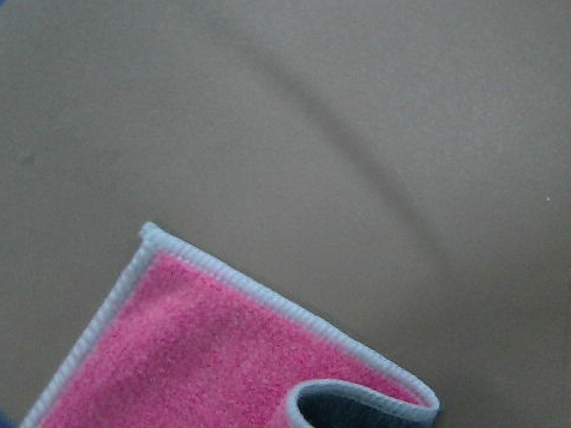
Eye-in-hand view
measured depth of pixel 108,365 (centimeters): 20
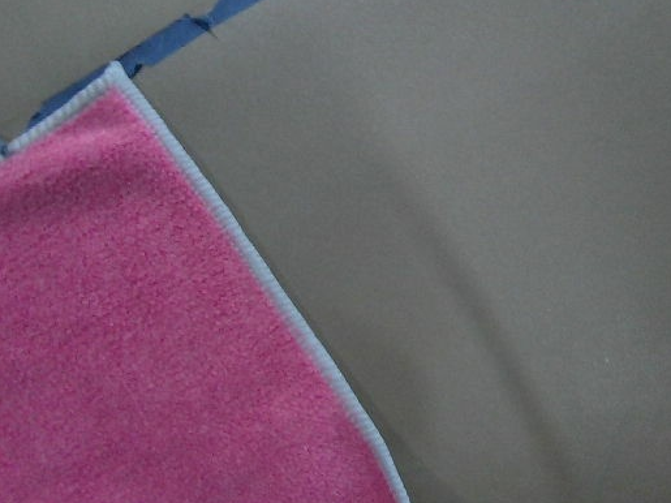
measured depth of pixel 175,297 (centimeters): 23
